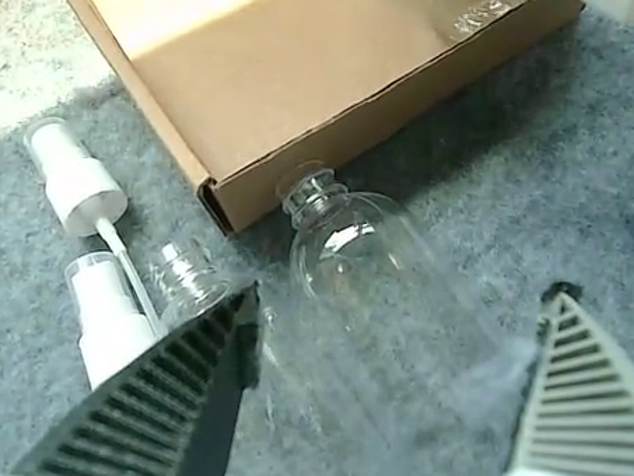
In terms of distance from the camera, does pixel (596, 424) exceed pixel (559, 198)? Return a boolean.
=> false
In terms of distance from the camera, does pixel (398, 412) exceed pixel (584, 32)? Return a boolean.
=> false
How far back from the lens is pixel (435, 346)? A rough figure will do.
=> 196 mm
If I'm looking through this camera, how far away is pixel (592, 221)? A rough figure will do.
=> 204 mm
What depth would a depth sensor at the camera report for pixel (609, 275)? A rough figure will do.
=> 198 mm
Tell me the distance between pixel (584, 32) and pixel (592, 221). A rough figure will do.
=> 71 mm
